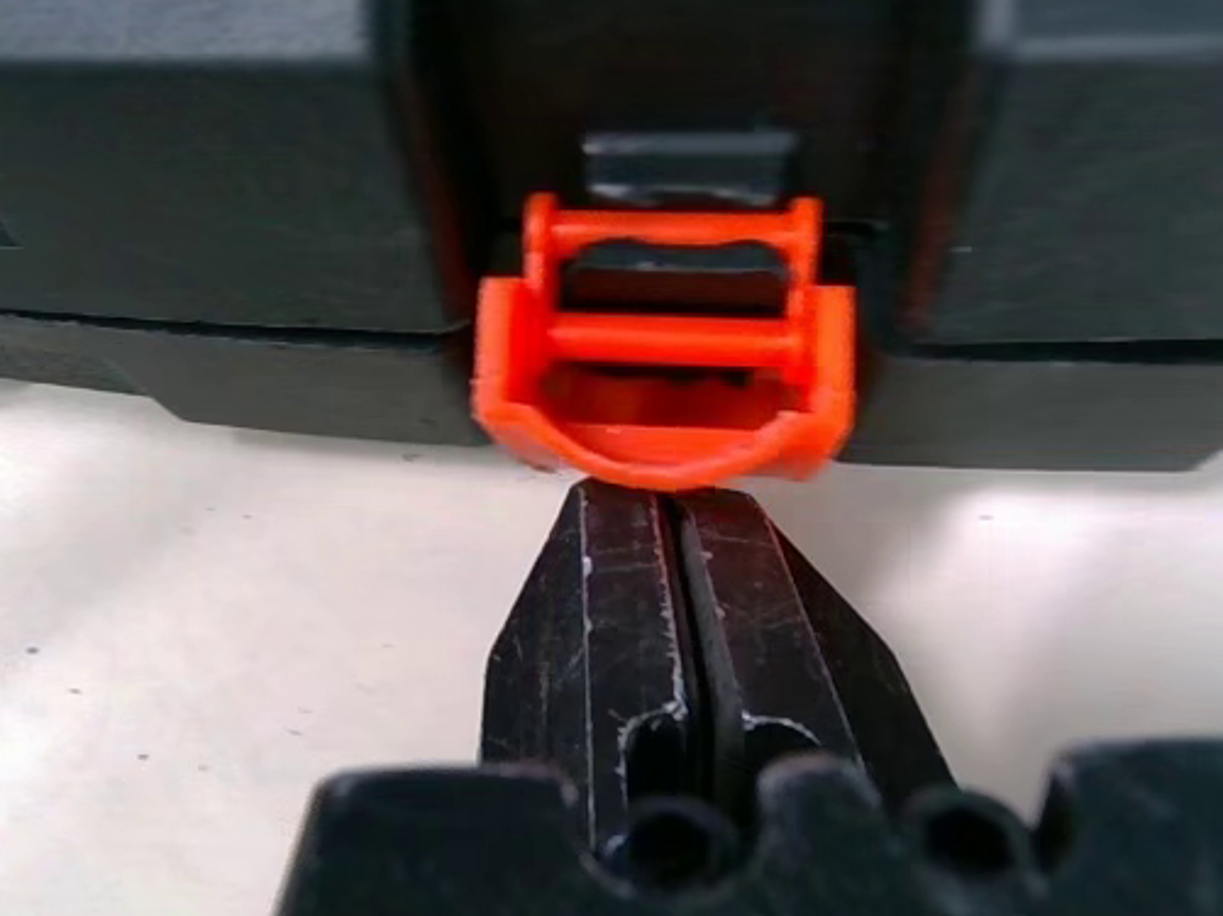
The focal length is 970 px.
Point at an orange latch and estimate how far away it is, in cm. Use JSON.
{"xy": [643, 399], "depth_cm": 8.6}
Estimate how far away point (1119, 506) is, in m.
0.109
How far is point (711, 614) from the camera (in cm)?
7.2
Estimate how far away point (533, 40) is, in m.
0.063
